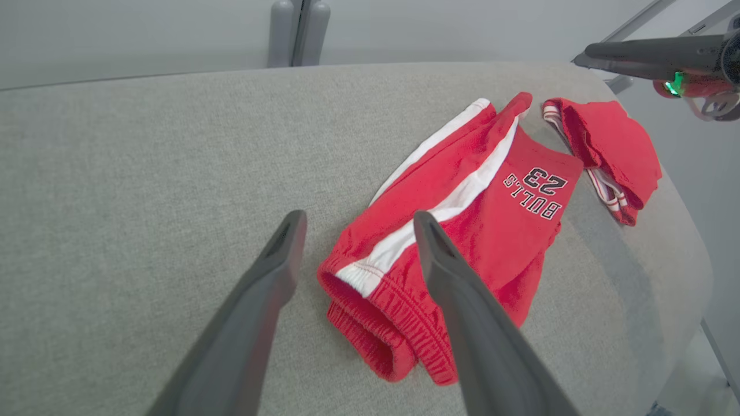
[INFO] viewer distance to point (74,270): 175 mm
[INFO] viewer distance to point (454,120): 337 mm
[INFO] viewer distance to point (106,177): 204 mm
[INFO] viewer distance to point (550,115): 409 mm
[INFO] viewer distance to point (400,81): 349 mm
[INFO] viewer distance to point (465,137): 314 mm
